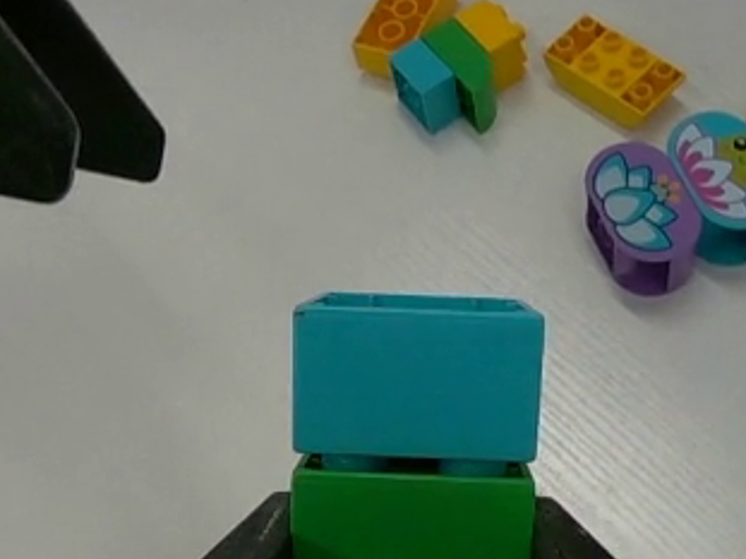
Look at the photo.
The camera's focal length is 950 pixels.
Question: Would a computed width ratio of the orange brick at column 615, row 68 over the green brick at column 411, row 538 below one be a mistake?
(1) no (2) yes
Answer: 2

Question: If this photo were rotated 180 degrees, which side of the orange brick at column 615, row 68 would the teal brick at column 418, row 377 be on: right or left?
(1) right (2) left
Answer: 1

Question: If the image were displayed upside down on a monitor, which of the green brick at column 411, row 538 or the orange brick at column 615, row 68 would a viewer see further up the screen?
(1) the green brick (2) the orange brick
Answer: 1

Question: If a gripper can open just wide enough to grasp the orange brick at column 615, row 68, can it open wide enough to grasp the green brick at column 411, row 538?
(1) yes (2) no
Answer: 1

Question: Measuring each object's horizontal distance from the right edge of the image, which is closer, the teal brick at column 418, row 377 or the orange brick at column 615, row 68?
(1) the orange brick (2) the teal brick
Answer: 1

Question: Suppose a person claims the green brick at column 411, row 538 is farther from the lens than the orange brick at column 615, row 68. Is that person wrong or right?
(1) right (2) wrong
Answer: 2

